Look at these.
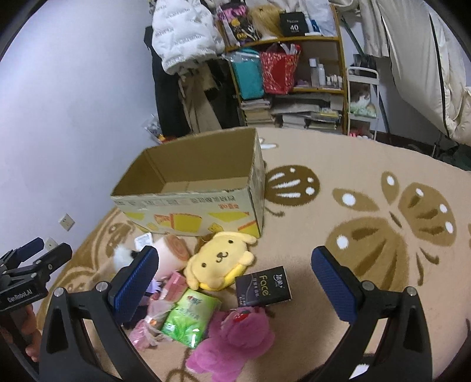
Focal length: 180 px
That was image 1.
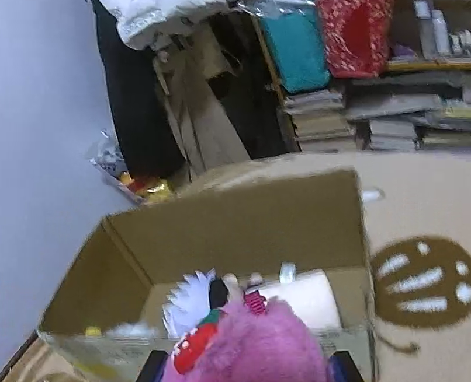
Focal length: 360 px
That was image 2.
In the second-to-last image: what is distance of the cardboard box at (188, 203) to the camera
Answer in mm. 225 millimetres
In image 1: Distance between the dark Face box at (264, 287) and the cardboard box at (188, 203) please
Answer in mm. 139 millimetres
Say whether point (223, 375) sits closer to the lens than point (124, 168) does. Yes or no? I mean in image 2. yes
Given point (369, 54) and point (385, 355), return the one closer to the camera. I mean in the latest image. point (385, 355)
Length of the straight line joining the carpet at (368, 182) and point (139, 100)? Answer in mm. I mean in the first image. 1374 millimetres
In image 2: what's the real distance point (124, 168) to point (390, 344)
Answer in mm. 1098 millimetres
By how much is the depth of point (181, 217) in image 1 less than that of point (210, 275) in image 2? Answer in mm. 95 millimetres
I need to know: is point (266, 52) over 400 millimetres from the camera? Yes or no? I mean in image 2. yes
